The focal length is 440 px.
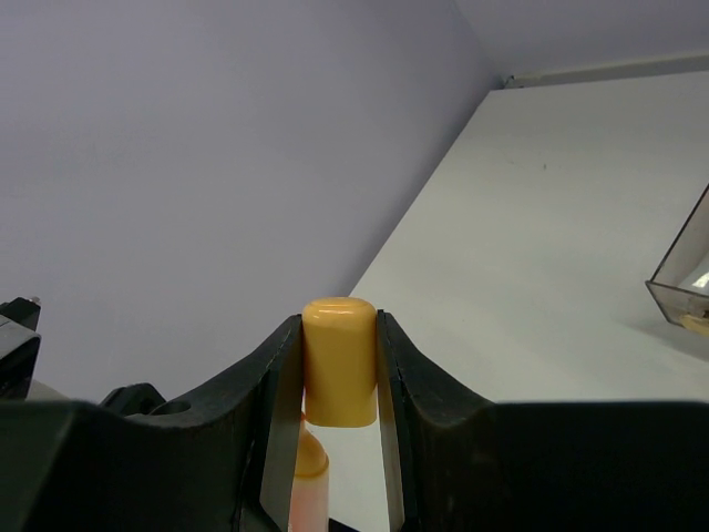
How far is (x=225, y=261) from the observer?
1.850 feet

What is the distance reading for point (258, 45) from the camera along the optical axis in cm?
51.4

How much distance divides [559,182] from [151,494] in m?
0.533

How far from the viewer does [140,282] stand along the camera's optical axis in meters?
0.519

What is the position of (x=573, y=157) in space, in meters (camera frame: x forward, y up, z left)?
(0.504, 0.129, -0.251)

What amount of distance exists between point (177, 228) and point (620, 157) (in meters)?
0.504

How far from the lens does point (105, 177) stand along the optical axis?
47.2 centimetres

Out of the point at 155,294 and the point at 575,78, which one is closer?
the point at 155,294

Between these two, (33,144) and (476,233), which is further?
(476,233)

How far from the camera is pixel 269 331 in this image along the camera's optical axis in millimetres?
624

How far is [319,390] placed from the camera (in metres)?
0.134

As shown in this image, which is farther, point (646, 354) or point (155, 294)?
point (155, 294)

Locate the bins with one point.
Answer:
(686, 283)

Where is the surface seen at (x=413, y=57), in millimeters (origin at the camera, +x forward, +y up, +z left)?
(619, 301, -81)

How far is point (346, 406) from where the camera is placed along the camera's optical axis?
135 millimetres

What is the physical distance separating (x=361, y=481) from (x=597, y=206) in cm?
37.4

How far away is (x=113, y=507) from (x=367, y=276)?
0.602 meters

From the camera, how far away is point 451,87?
0.663 meters
